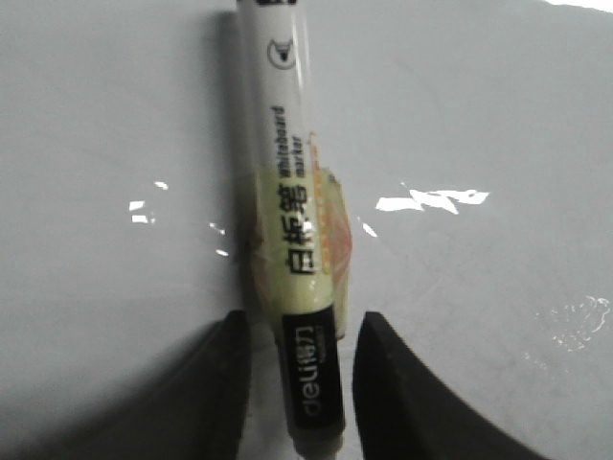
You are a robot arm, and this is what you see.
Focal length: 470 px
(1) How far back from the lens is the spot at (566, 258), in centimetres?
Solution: 18.6cm, roughly.
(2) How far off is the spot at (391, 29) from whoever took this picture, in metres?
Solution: The camera is 0.143m from the spot at (391, 29).
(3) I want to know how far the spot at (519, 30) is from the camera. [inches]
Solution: The spot at (519, 30) sits about 6.4in away.
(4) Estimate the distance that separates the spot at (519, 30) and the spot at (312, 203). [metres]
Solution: Roughly 0.107m in a straight line.
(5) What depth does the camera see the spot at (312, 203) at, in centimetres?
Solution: Maybe 11.1cm.
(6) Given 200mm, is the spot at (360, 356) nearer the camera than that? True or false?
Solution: true
